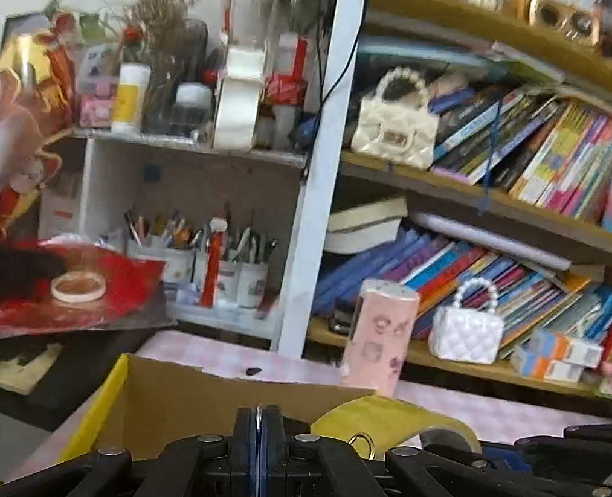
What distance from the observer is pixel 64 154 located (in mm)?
714

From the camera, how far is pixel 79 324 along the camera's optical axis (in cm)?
52.3

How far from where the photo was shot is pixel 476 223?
2.489ft

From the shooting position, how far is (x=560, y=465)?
164 mm

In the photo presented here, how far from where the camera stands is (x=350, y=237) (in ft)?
2.333

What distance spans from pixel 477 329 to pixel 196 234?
56.7 cm

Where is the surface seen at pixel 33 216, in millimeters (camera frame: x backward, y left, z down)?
(-764, 525, -77)

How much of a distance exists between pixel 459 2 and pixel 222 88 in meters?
0.389

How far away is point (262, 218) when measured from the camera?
0.916m

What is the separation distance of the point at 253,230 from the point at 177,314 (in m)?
0.229

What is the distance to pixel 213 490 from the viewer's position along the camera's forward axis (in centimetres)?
8.6

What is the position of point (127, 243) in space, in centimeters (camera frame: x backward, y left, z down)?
(-84.2, 35.1, -1.5)

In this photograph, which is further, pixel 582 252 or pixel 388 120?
pixel 582 252

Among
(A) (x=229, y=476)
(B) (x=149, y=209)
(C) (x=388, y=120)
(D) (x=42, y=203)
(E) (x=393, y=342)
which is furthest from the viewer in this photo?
(B) (x=149, y=209)

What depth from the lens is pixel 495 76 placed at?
25.66 inches

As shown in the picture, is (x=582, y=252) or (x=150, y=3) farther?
(x=582, y=252)

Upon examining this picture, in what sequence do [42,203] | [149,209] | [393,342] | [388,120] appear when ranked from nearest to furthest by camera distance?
1. [393,342]
2. [388,120]
3. [42,203]
4. [149,209]

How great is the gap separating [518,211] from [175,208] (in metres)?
0.677

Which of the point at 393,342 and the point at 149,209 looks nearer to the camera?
the point at 393,342

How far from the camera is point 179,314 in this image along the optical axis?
76.4cm

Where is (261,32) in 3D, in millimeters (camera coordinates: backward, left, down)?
(-842, 81, -442)

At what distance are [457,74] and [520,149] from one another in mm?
170

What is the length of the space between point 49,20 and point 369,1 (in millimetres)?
571
